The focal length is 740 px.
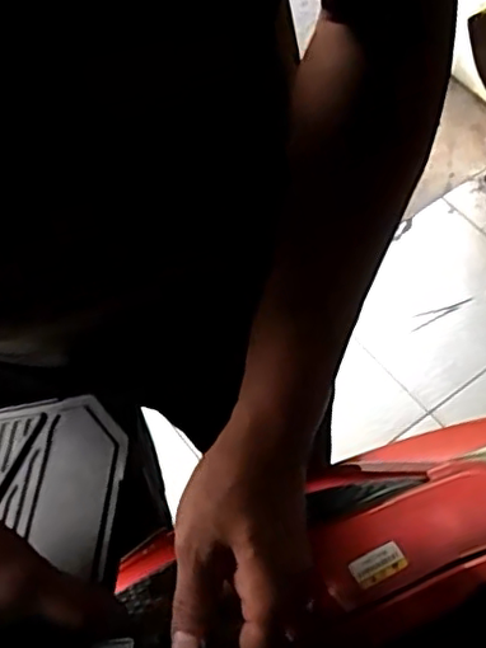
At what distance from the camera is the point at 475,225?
5.245ft

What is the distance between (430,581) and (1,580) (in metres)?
0.292

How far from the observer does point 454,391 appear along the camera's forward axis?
141.0 cm

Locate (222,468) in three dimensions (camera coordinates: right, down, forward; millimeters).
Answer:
(-9, 76, 377)

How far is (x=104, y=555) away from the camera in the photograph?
0.413m

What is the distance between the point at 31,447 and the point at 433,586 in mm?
289

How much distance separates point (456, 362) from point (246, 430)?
1.152 m

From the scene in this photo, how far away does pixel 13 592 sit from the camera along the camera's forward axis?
0.364m

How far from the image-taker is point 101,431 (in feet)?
1.536

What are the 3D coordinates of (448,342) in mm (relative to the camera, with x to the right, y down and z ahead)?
(427, 42, 1477)

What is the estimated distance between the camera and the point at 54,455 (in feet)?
1.551

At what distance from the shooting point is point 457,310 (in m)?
1.521

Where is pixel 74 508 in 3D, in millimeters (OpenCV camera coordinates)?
(-96, 111, 443)

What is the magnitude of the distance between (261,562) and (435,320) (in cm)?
122.7

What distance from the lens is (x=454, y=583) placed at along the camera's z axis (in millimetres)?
493

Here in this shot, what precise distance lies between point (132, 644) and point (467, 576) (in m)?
0.247

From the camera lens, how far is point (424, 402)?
140.9 cm
